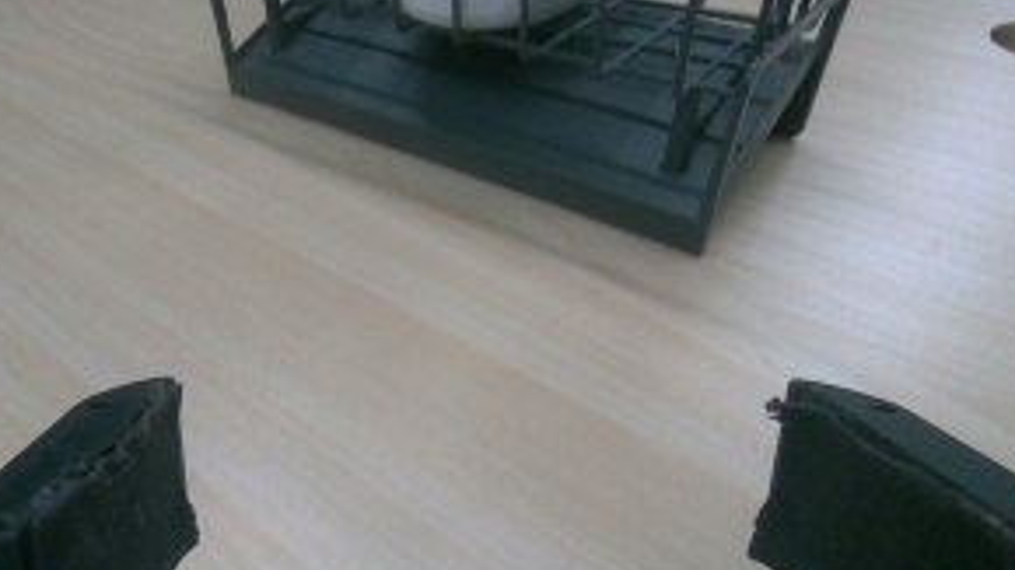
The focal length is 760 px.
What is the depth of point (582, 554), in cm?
17.3
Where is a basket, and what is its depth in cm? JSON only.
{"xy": [488, 117], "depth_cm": 28.3}
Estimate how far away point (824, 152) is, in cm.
28.8
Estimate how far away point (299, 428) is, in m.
0.204
